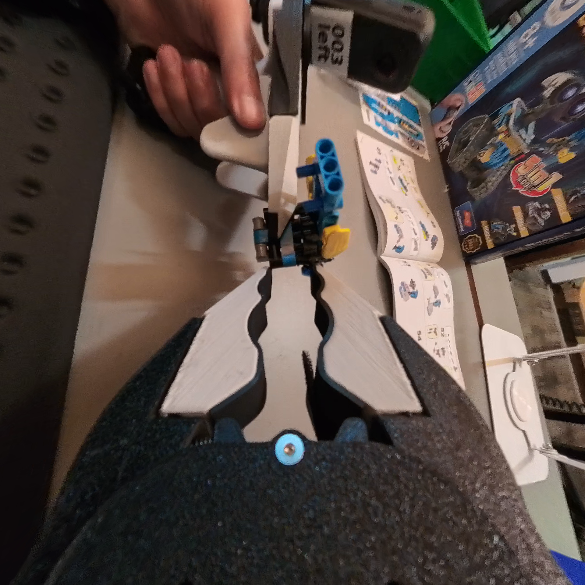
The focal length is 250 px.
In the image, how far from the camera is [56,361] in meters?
0.127

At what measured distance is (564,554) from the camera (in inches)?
14.68

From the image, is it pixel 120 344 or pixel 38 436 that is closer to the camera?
pixel 38 436

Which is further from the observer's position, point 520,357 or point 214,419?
point 520,357

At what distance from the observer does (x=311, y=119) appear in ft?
0.979

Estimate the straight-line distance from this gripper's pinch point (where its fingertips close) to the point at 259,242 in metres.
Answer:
0.025

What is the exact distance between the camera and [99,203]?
16.1 cm

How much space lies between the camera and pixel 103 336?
5.83 inches

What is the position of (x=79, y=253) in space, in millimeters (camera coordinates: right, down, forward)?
(-125, -23, 144)

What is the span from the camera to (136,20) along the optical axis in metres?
0.152

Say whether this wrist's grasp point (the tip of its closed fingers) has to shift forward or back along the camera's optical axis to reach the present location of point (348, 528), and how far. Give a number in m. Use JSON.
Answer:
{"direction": "back", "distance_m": 0.111}

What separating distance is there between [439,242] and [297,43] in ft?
1.025

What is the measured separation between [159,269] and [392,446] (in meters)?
0.173

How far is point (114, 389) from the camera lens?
14.5 centimetres

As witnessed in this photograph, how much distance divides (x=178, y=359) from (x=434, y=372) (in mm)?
78

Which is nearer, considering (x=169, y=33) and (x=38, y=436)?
(x=38, y=436)

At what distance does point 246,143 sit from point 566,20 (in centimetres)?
49.8

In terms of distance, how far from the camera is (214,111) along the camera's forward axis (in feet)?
0.536

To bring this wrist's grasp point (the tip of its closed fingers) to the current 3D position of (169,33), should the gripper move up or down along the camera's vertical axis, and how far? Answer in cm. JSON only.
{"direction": "up", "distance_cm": 15.1}

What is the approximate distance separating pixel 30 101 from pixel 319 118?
0.271 m

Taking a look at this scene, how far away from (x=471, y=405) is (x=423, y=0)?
1.787 feet

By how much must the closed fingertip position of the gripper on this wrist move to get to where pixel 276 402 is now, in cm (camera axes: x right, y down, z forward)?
(-1.2, 10.3, 4.2)

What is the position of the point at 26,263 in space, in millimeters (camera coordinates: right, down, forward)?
(-134, -15, 124)

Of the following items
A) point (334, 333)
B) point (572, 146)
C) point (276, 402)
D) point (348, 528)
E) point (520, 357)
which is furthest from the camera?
point (520, 357)

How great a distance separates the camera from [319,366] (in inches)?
2.95

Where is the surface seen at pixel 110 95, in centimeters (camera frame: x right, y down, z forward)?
(-12.8, -13.9, 17.3)

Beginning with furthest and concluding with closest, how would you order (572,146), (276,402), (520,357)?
(520,357)
(572,146)
(276,402)
